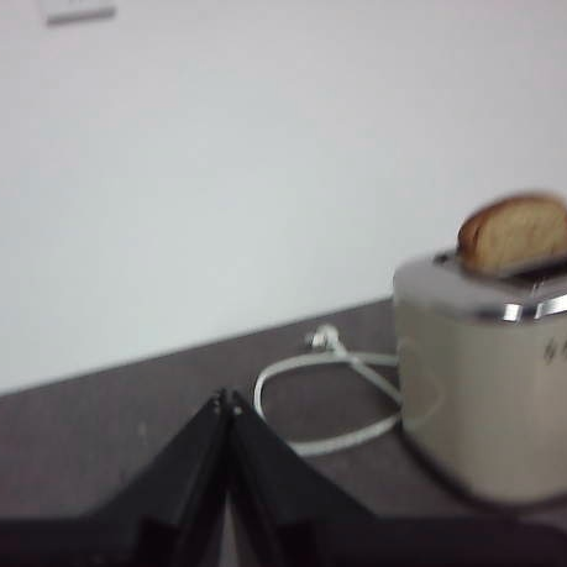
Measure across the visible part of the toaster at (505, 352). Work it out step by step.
Physical span ≈ 17.6 cm
Endpoints: (503, 270), (511, 503)
Apparent span = √((511 - 503)² + (503 - 270)²) = 233 px
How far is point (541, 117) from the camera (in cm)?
89.9
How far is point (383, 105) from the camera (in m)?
0.82
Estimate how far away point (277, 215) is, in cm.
83.0
